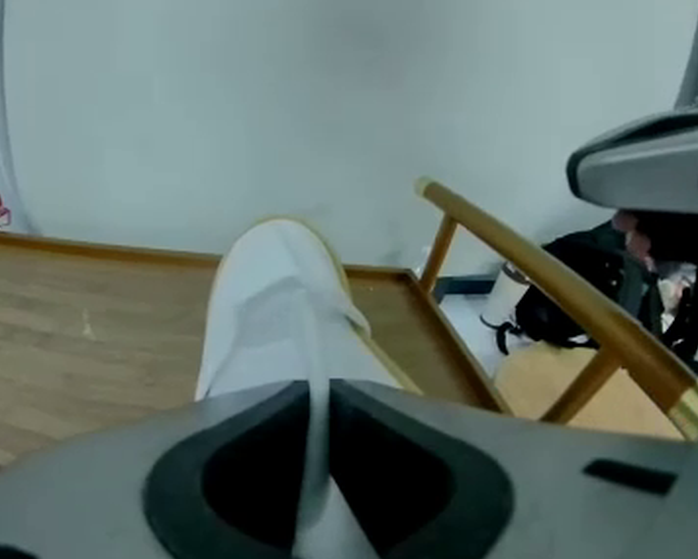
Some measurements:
### What distance is the white wall seen at (328, 0) from the camera at?
About 30.2 cm from the camera.

### Which is further off, the curved back rail seen at (567, 299) or the surface at (481, 279)?
I think the surface at (481, 279).

### Can you tell how far the surface at (265, 51) is from the camera?
The camera is 32.8 cm from the surface at (265, 51).

### Determine the distance from the surface at (455, 287) to the curved back rail seen at (567, 299).
Looks like 64.6 cm.

### Need depth of the surface at (197, 250) from the camera.
About 50.0 cm.

### Measure how far the white wall seen at (328, 0) and the surface at (481, 279) are from each other.
It comes to 77.7 cm.

### I need to know if the surface at (397, 261) is closer than 90 cm to the camera. Write 1 for yes and 0 for no.
1

